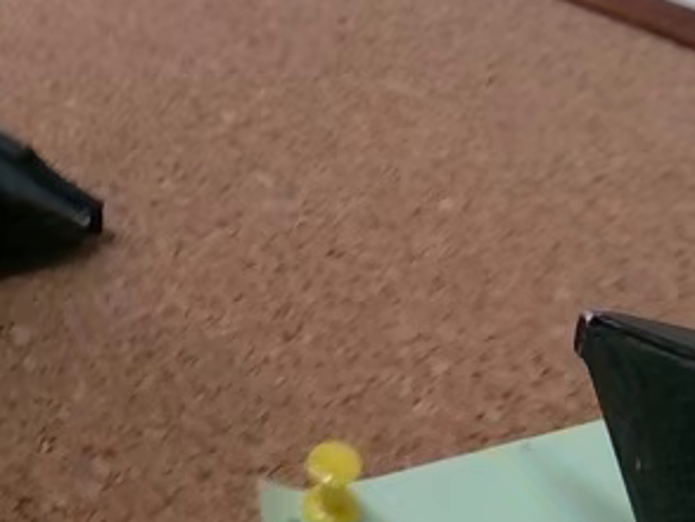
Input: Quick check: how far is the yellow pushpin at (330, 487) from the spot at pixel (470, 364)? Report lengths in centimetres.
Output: About 4.2 cm apart.
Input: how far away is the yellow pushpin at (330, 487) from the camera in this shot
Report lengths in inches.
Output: Looks like 4.8 in.
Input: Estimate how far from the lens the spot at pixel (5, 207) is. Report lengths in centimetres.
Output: 15.3 cm from the camera.
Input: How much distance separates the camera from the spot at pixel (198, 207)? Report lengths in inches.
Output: Approximately 7.1 in.
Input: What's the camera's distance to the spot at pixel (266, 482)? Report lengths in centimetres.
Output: 13.3 cm or so.
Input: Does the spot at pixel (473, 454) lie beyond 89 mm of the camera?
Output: yes
